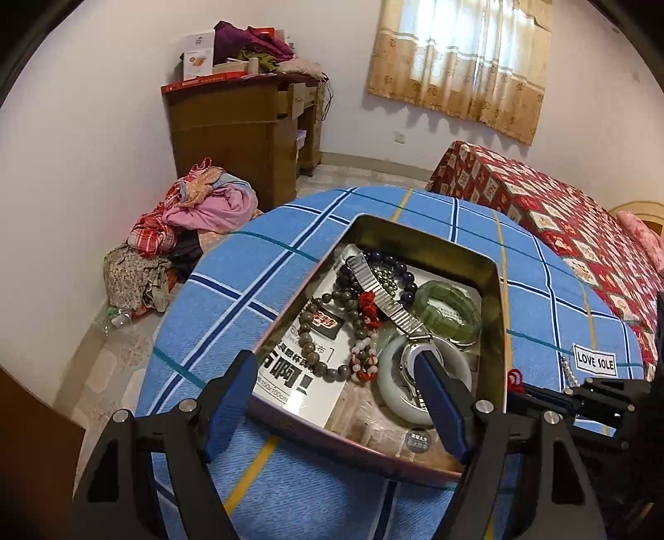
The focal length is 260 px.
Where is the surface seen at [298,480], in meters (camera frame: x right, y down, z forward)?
(-0.020, 0.109, 0.112)

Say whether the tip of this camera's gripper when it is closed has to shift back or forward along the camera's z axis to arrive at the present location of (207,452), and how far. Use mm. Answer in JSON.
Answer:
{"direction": "back", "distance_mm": 74}

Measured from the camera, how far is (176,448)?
0.051m

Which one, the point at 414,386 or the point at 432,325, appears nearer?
the point at 414,386

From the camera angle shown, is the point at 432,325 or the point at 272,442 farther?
the point at 432,325

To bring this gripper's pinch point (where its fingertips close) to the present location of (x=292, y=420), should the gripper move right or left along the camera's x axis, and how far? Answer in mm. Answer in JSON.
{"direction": "left", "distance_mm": 19}

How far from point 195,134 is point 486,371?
4.345ft

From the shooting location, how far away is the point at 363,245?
0.869 ft

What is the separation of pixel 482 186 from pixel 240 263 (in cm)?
91.7

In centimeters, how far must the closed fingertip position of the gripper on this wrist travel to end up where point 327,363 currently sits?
4.8

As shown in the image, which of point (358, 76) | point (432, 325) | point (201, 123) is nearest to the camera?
point (432, 325)

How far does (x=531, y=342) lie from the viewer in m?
0.202

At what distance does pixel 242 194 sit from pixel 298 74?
776 mm

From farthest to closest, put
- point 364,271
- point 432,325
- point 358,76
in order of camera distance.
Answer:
point 358,76
point 364,271
point 432,325

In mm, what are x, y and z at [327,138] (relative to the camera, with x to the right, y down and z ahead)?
(-64, -1278, 1941)

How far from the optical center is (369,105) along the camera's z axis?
1.673 meters

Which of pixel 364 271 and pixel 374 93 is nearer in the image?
pixel 364 271

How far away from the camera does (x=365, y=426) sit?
14.4 centimetres

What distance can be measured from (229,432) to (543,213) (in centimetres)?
77.7

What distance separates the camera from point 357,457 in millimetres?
107

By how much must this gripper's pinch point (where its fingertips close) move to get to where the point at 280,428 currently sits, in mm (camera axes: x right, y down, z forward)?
(-31, 45, -5)

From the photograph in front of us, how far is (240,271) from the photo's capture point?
0.222 metres

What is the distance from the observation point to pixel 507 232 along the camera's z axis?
0.333 metres

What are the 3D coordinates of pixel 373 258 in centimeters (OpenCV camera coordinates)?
(3.9, -2.8, 25.3)

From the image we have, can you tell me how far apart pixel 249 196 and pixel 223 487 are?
3.561ft

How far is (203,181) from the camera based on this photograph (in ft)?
2.941

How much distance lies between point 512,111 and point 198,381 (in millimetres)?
2464
